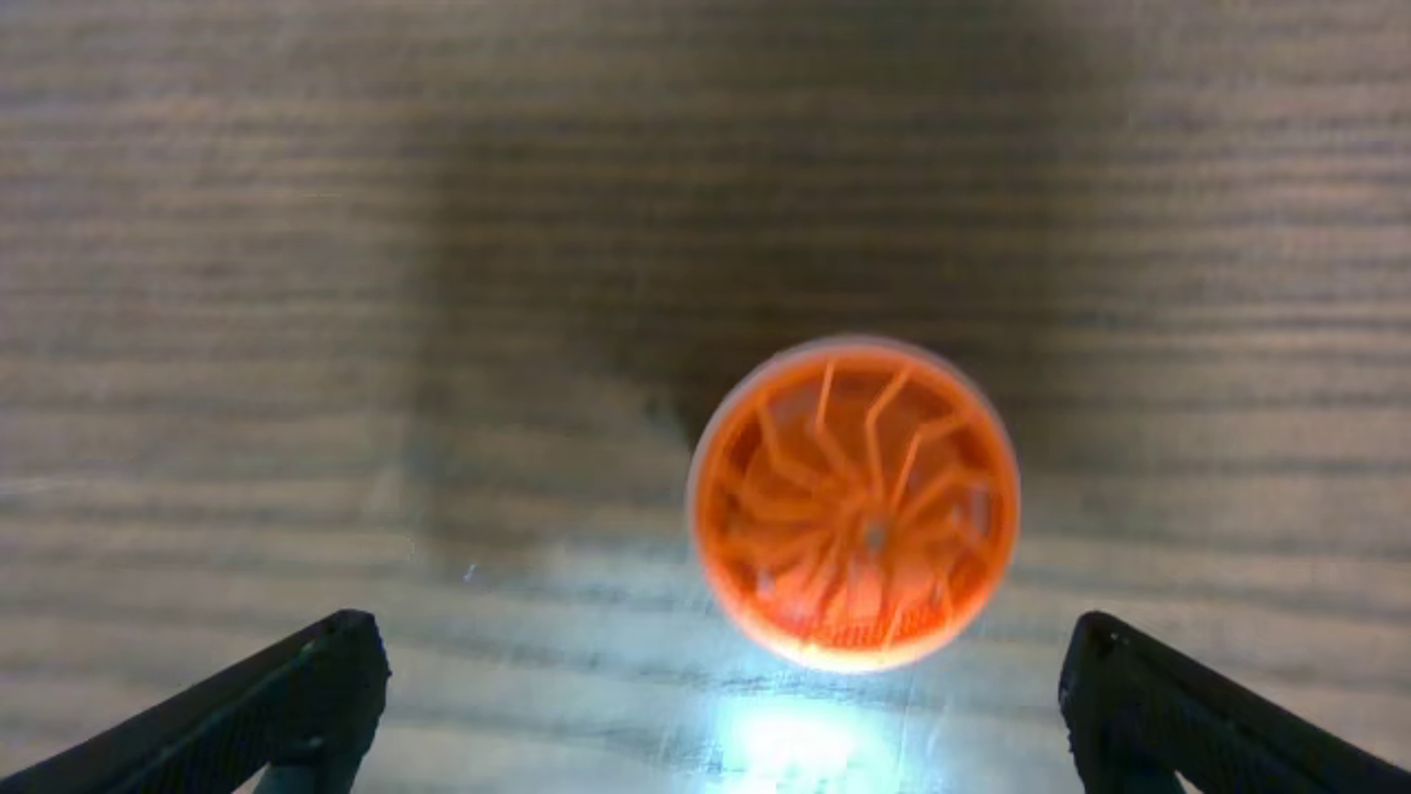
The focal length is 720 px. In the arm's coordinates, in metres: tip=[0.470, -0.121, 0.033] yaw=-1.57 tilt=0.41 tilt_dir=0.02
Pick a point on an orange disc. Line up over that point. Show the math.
Orange disc: at (854, 470)
Where the gripper would land: (706, 610)
Error right in the image ~ 0.022 m
Error up in the image ~ 0.023 m
Image right, in the arm's axes = (cos(yaw), sin(yaw)) = (cos(-1.57), sin(-1.57)) = (0.001, -1.000)
Image up, in the arm's axes = (-sin(yaw), cos(yaw)) = (1.000, 0.001)
Move = error right * image right + error up * image up = 0.022 * (0.001, -1.000) + 0.023 * (1.000, 0.001) = (0.023, -0.022) m
New position = tip + move = (0.470, -0.121) + (0.023, -0.022) = (0.493, -0.143) m
Distance to move = sqrt(0.023**2 + (-0.022)**2) = 0.032 m
Already lined up (within 0.02 m)? 0.032 >= 0.02, so no
